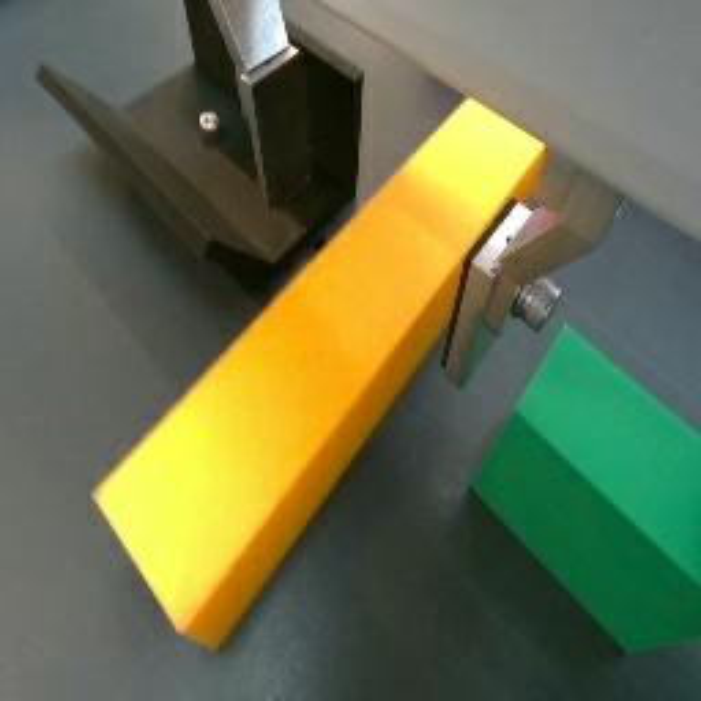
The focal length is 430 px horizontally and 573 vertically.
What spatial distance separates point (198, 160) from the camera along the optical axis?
0.21 metres

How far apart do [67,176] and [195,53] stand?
0.282 feet

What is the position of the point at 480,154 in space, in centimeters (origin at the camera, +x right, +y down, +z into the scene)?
(5.6, -6.0, 17.3)

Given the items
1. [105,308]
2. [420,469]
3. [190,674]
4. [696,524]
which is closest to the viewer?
[696,524]

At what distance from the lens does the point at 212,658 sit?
129mm

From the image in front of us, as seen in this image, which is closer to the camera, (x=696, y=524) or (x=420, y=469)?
(x=696, y=524)

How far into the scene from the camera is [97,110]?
7.41 inches

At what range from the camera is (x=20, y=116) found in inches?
9.13

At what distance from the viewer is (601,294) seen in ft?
0.63

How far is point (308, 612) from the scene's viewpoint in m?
0.14

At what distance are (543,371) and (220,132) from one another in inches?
7.08

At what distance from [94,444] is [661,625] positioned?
18.4 cm

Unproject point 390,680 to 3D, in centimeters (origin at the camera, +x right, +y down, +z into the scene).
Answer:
(1.4, 7.5, 12.8)

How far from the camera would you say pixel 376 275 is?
14.5 cm

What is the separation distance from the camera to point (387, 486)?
153mm

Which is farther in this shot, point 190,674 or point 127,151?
point 127,151

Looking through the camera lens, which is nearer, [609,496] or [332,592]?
[609,496]

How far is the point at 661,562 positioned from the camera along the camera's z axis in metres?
0.10

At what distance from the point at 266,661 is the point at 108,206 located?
17.1cm

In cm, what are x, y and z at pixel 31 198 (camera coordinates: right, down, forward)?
(-15.2, -5.6, 20.6)

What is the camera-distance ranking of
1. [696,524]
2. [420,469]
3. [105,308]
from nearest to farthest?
1. [696,524]
2. [420,469]
3. [105,308]

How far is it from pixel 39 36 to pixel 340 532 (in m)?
0.29

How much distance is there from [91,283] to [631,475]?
0.20 meters
